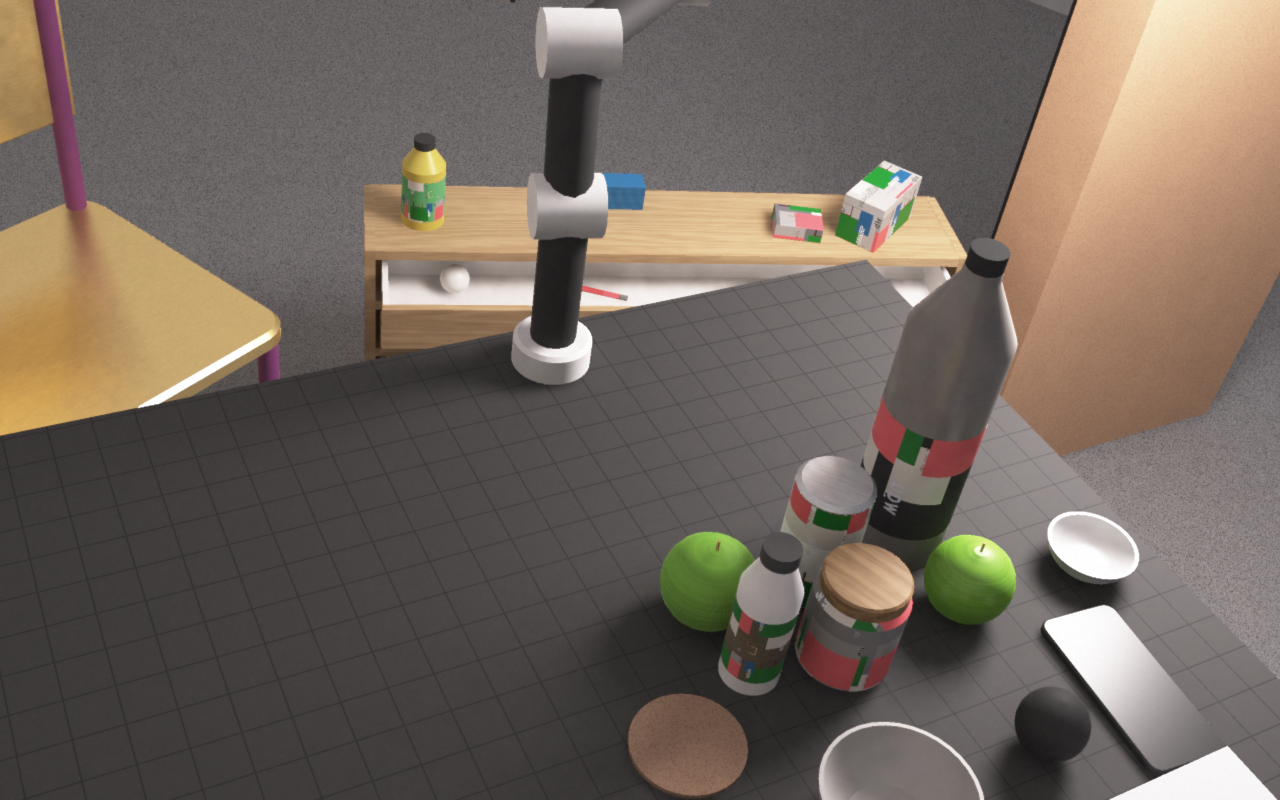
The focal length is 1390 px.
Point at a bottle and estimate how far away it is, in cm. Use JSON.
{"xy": [763, 617], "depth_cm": 102.8}
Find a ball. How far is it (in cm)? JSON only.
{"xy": [1052, 724], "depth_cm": 104.0}
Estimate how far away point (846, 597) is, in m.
1.044
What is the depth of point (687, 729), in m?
1.050
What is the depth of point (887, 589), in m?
1.055
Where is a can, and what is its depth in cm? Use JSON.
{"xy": [827, 510], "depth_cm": 108.4}
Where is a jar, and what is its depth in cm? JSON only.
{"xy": [854, 617], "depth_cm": 104.5}
